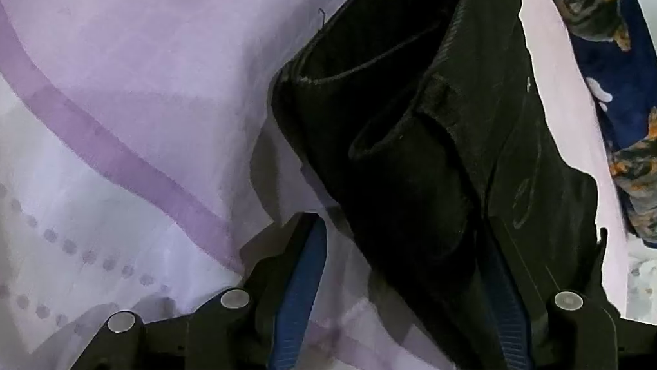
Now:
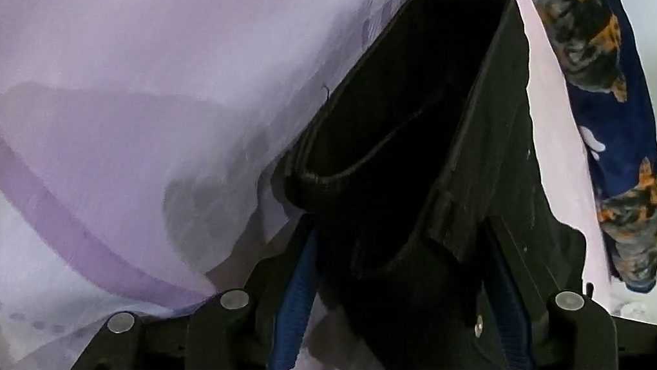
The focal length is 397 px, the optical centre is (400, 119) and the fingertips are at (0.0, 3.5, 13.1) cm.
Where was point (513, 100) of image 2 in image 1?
[505, 24]
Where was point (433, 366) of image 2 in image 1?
[444, 291]
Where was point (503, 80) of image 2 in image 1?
[492, 0]
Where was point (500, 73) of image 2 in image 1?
out of view
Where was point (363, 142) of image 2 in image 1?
[359, 60]
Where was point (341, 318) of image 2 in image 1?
[349, 237]
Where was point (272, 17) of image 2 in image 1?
out of view
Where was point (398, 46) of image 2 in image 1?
out of view
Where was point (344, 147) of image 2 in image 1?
[340, 59]
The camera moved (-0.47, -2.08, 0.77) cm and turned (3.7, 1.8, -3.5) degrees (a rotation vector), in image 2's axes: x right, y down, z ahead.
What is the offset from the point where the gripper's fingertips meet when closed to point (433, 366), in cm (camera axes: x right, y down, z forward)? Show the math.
In image 1: (444, 291)
Lens distortion: too large to triangulate
Estimated depth ≈ 11.8 cm
Right of the camera ≈ 1.1 cm
Down from the camera ≈ 8.5 cm
From the fingertips = (right, down, depth) - fingertips = (1.1, 8.5, 11.8) - (0.0, 3.5, 13.1) = (1.1, 5.0, -1.3) cm
Is that point where the fingertips would close? no
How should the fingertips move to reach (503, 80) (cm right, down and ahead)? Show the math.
In image 1: (492, 0)
Lens distortion: too large to triangulate
Estimated depth ≈ 13.8 cm
Right of the camera = (x - centre x) · depth / focal length = (503 - 400) · 13.8 / 397 = 3.6 cm
Down from the camera = (y - centre y) · depth / focal length = (80 - 119) · 13.8 / 397 = -1.4 cm
From the fingertips = (right, down, depth) - fingertips = (3.6, -1.4, 13.8) - (0.0, 3.5, 13.1) = (3.6, -4.9, 0.7) cm
Is that point where the fingertips would close? no
